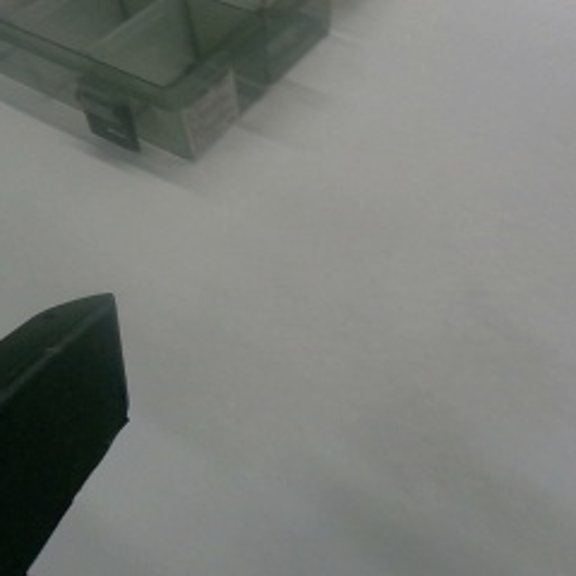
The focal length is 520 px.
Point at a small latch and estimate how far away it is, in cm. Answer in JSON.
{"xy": [109, 114], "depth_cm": 22.6}
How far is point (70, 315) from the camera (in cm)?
8.1
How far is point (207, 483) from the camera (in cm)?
16.7
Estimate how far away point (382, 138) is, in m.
0.252
